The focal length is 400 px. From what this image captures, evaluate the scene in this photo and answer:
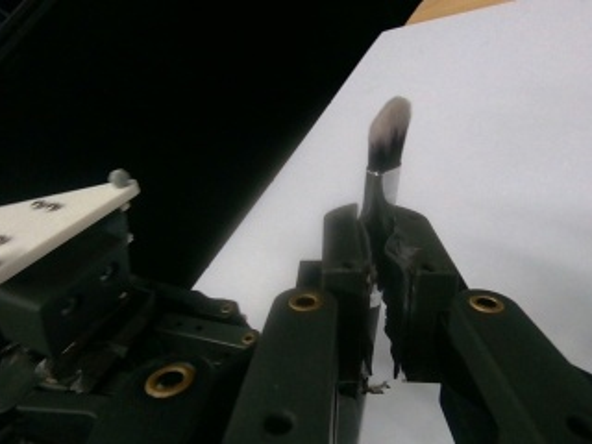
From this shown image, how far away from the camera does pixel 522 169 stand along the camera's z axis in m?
0.253

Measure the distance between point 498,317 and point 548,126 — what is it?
0.250 meters

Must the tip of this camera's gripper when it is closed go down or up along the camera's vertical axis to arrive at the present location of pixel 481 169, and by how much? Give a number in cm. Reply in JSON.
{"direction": "up", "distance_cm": 4.4}

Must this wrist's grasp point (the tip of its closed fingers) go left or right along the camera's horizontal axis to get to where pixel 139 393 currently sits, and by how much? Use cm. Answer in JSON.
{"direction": "left", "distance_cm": 4.0}

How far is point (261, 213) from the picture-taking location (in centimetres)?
46.8

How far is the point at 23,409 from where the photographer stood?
0.145 m

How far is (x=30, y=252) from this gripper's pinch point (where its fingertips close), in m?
0.101

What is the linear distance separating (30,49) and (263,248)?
0.593 m

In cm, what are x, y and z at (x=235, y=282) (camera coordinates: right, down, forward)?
(-6.1, 6.2, 42.2)

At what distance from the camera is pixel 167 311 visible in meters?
0.186

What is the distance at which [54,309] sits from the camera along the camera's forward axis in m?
0.142

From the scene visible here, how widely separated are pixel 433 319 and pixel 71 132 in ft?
2.650

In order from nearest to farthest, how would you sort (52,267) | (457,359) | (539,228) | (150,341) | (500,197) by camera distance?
(457,359)
(52,267)
(150,341)
(539,228)
(500,197)

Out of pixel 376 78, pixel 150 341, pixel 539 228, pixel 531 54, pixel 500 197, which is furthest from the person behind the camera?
pixel 376 78

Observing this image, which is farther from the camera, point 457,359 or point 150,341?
point 150,341

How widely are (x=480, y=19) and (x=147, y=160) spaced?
0.645 meters

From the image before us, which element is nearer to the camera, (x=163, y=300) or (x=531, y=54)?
(x=163, y=300)

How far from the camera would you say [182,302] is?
187mm

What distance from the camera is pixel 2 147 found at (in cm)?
68.4

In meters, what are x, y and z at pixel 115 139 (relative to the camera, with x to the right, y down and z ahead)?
(-0.335, -0.154, 0.784)

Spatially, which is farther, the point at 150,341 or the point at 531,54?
the point at 531,54

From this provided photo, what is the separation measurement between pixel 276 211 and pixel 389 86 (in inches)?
7.29

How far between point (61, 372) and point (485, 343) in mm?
153

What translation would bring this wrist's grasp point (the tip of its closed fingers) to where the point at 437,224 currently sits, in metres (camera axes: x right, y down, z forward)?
(0.082, -0.004, 0.167)

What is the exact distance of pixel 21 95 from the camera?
702mm

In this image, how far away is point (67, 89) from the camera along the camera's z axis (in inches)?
29.11

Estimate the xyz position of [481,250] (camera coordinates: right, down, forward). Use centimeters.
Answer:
(11.6, 1.8, 24.2)
